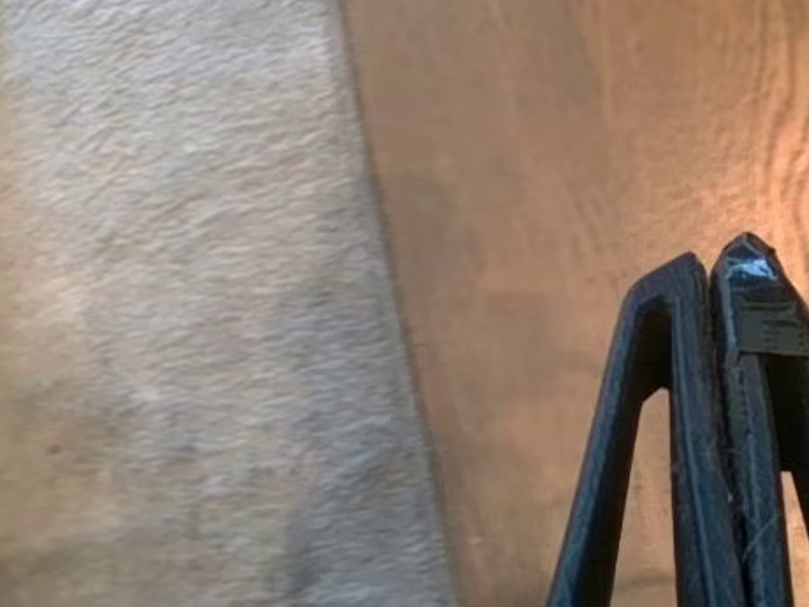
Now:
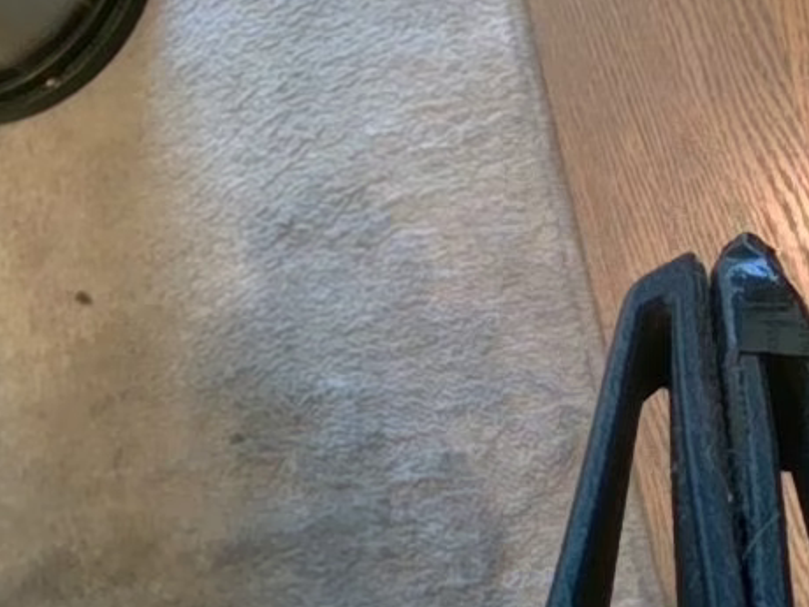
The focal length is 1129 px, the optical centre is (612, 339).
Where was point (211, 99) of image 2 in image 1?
[36, 114]
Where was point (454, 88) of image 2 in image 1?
[272, 108]
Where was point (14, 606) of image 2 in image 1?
out of view
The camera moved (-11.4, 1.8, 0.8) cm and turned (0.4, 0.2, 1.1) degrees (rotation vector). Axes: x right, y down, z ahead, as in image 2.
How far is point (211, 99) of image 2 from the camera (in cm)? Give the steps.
In image 1: (36, 114)
Lens distortion: small
With the camera's turn undone = (36, 114) rotated by (-0.4, -0.2, -1.1) degrees = (28, 133)
Disparity in x = 28 - 211 = -183 px
Pixels from centre = 28 - 612 = -584 px
Depth = (focal length × move right - pixels from centre × move ahead) / disparity = (1129 × (-11.4) - (-584) × 0.8) / (-183) = (-12870.6 - (-467.2)) / (-183) = -12403.4 / (-183) = 67.8 cm
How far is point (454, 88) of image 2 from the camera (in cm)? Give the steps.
In image 1: (272, 108)
Lens distortion: small
With the camera's turn undone = (272, 108) rotated by (-0.4, -0.2, -1.1) degrees = (264, 123)
Disparity in x = 264 - 454 = -190 px
Pixels from centre = 264 - 612 = -348 px
Depth = (focal length × move right - pixels from centre × move ahead) / disparity = (1129 × (-11.4) - (-348) × 0.8) / (-190) = (-12870.6 - (-278.4)) / (-190) = -12592.2 / (-190) = 66.3 cm
